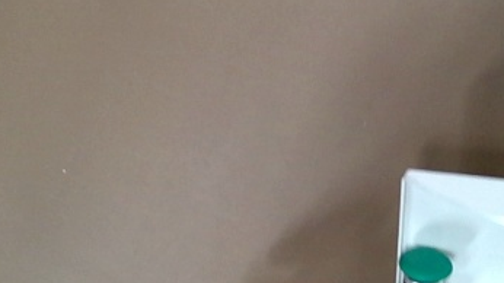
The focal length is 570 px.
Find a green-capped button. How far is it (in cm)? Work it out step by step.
Position in the image: (423, 264)
Edge pixels: (399, 265), (452, 265)
Apparent size = 452 − 399 = 53 px
Actual size ≈ 3.7 cm
Depth = focal length × actual size ÷ apparent size = 570 × 3.7 ÷ 53 = 39.8 cm
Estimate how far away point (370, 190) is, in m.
0.504
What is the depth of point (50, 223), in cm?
62.8
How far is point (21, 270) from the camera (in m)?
0.680
